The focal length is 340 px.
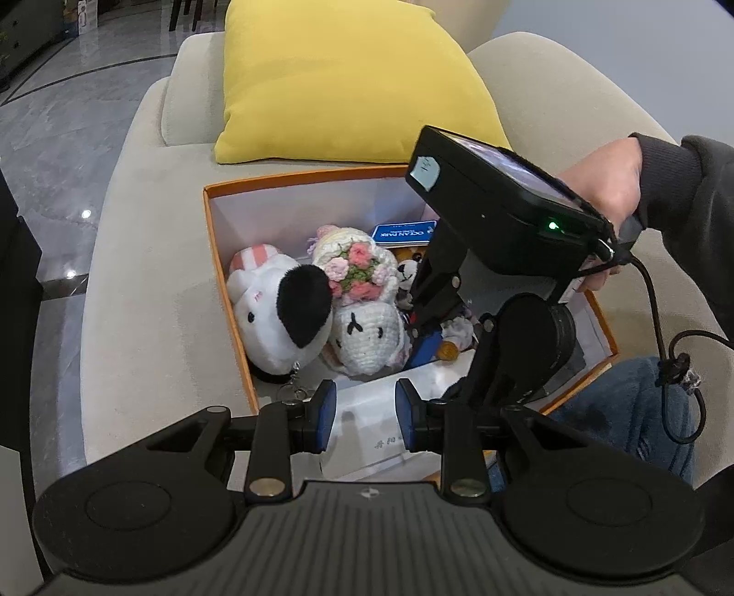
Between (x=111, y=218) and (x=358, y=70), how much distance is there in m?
0.353

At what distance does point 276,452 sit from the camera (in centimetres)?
7.4

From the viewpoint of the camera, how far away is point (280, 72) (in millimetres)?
332

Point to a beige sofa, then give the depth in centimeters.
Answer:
[152, 275], 30.3 centimeters

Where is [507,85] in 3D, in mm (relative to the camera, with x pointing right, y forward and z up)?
(266, 527, 417)

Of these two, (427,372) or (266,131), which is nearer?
(427,372)

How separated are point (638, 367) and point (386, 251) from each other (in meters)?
0.306

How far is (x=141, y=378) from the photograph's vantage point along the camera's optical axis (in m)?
0.260

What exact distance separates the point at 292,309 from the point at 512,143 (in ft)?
1.735

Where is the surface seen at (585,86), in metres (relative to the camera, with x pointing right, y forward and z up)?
(0.373, 0.418, 0.372)

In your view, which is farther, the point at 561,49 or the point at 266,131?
the point at 561,49

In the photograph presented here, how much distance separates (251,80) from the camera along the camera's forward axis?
327mm

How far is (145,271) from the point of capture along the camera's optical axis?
303mm

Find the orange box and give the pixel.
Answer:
(228,294)

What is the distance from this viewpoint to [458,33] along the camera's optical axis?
1.246m

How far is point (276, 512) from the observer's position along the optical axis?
5.3 cm

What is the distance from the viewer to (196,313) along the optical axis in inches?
11.66

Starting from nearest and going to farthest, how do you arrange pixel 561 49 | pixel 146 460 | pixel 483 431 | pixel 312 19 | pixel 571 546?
pixel 571 546
pixel 146 460
pixel 483 431
pixel 312 19
pixel 561 49

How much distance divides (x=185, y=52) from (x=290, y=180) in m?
0.458
